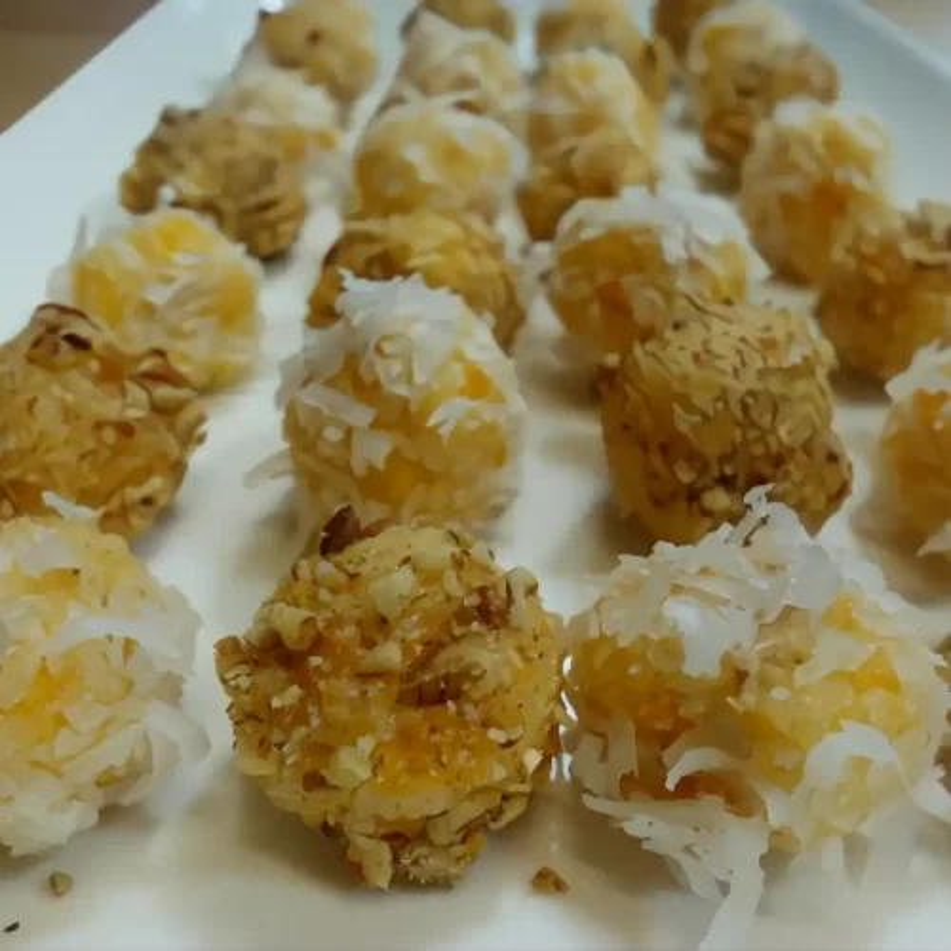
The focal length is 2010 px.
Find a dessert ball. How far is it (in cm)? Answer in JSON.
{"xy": [400, 697], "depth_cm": 19.0}
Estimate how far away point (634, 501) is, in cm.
23.7
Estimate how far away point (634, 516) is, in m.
0.24
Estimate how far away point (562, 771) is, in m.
0.20
